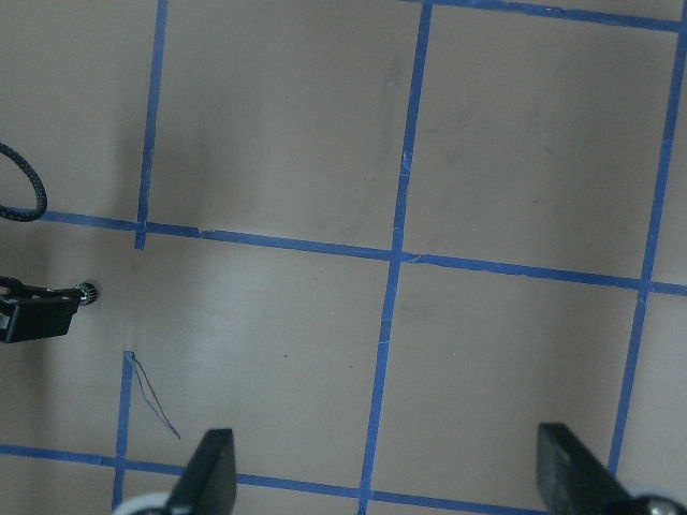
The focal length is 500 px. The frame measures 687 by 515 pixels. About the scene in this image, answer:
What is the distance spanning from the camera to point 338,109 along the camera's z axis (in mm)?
467

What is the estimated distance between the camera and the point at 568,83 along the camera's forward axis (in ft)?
1.508

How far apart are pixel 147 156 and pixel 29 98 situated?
12.5 centimetres

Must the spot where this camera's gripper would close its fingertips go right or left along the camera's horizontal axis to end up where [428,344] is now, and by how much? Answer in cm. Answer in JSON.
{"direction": "right", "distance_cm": 6.9}

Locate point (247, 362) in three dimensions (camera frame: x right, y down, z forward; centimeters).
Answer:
(-9.6, 10.3, 49.0)

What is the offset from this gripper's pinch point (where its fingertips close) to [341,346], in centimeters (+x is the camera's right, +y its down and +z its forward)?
(-1.5, 2.9, 32.6)

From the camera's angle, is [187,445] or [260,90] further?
[187,445]

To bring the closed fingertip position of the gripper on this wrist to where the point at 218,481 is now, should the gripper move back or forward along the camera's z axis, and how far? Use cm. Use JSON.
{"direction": "back", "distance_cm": 3.2}

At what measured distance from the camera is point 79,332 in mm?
491

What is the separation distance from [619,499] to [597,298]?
1.343 ft

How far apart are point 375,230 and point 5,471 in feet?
1.471

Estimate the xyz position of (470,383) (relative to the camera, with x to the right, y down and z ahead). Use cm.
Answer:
(12.2, 12.3, 48.6)

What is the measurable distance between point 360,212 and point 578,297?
223mm

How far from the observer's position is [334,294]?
0.482 metres

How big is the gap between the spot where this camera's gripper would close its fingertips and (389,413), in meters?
0.346

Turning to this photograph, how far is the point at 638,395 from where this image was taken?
19.04 inches

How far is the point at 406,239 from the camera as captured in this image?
1.561ft

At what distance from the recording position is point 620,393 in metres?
0.484

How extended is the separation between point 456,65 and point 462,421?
339mm

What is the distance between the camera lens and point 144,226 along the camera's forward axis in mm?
480

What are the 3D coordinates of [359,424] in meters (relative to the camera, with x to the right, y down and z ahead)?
(0.013, 0.165, 0.492)

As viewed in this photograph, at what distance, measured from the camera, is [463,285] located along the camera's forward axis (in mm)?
478

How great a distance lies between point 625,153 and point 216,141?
0.383 metres
